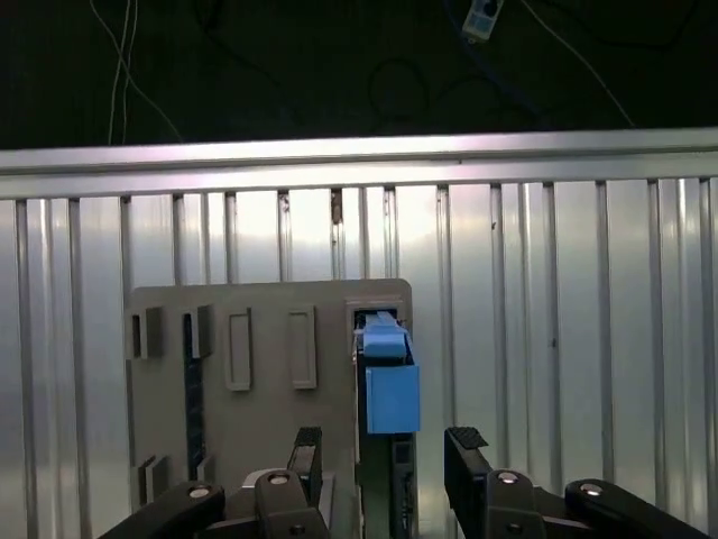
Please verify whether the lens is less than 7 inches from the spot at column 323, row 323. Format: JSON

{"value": false}

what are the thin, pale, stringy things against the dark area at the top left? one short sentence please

they look like thin cables or wires.

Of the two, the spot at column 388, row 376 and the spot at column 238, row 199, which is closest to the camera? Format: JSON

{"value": "spot at column 388, row 376"}

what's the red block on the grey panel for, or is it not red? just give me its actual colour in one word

blue

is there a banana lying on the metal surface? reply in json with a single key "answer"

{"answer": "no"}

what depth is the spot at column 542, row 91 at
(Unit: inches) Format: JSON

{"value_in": 44.9}

